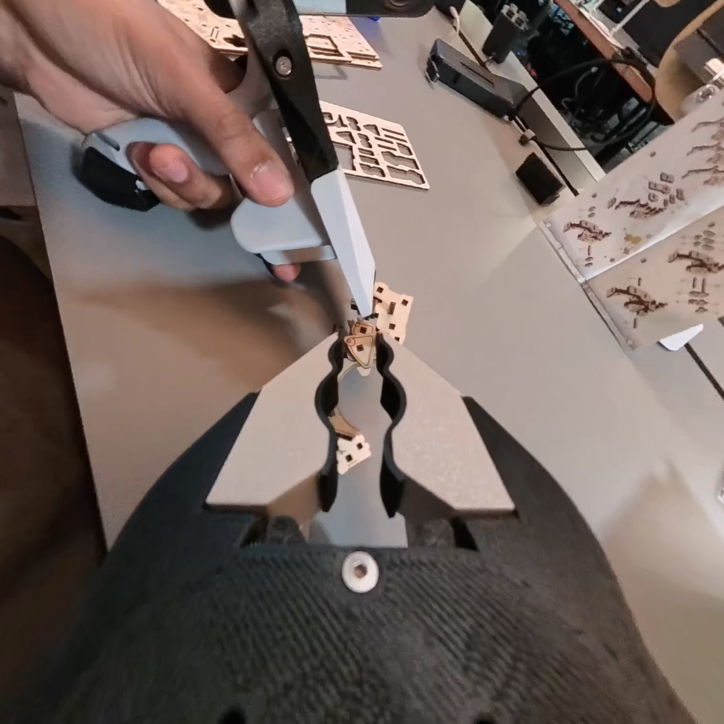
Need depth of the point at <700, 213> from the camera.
I'd say 28.0 cm.
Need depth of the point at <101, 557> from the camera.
I'd say 11.7 cm.
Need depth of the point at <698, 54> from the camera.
I'd say 28.3 cm.
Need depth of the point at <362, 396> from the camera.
I'd say 18.2 cm.
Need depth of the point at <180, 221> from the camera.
I'd say 18.0 cm.
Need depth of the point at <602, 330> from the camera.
I'd say 32.3 cm.
